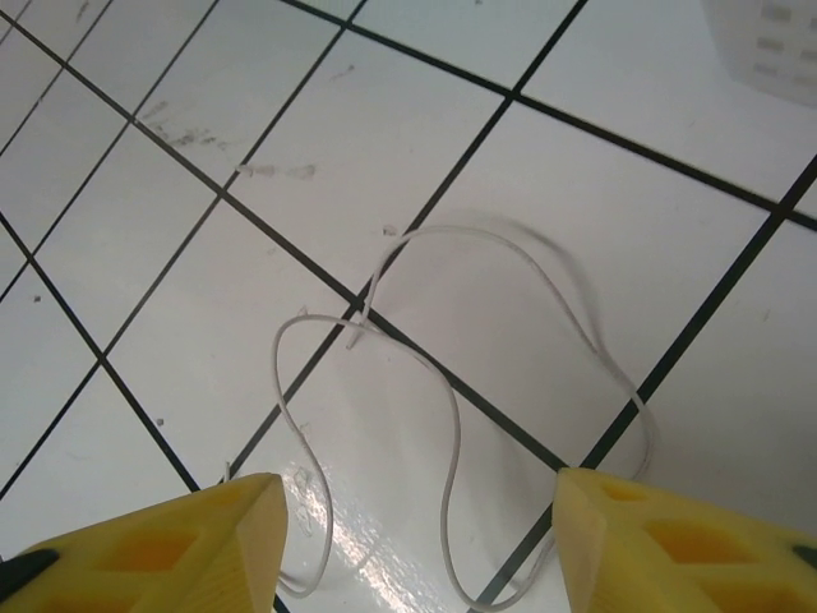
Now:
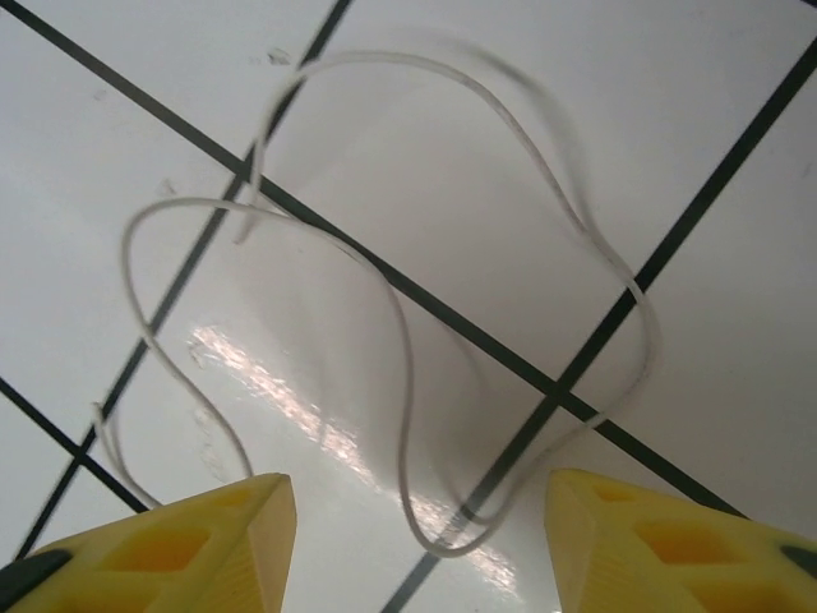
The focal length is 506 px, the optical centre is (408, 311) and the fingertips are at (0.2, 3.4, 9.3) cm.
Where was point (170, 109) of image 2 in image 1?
[314, 260]
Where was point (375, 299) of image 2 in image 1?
[438, 395]
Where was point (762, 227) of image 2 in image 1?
[735, 357]
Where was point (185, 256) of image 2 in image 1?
[310, 355]
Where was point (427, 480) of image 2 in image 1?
[469, 544]
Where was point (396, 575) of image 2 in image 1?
out of view
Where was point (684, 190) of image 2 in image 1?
[673, 326]
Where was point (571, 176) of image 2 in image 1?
[587, 314]
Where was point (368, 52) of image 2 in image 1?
[449, 226]
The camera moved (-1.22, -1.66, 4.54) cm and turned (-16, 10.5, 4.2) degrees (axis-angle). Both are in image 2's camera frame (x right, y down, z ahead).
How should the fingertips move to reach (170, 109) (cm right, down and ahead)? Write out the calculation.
In image 1: (314, 260)
Lens distortion: small, but the parallax is too slight for a reliable depth
Estimated depth ≈ 14.0 cm
Right of the camera ≈ -6.7 cm
Down from the camera ≈ -5.7 cm
From the fingertips = (right, down, depth) - fingertips = (-6.7, -5.7, 14.0) - (0.2, 3.4, 9.3) = (-6.9, -9.1, 4.7) cm
Between the fingers? no
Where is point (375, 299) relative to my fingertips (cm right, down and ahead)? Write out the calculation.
In image 1: (438, 395)
Lens distortion: small
Corrected for the turn = (438, 395) rotated by (16, -10.5, -4.2) degrees = (345, 253)
Shift in y = 253 - 299 = -46 px
Pixels from centre = 253 - 311 = -58 px
Depth = (focal length × move down - pixels from centre × move ahead) / shift = (506 × (-1.66) - (-58) × 4.54) / (-46) = (-839.96 - (-263.32)) / (-46) = -576.64 / (-46) = 12.5 cm
Right of the camera = (x - centre x) × depth / focal length = (375 - 408) × 12.5 / 506 = -0.8 cm
Down from the camera = (y - centre y) × depth / focal length = (299 - 311) × 12.5 / 506 = -0.3 cm
From the fingertips = (right, down, depth) - fingertips = (-0.8, -0.3, 12.5) - (0.2, 3.4, 9.3) = (-1.0, -3.7, 3.2) cm
Between the fingers? no
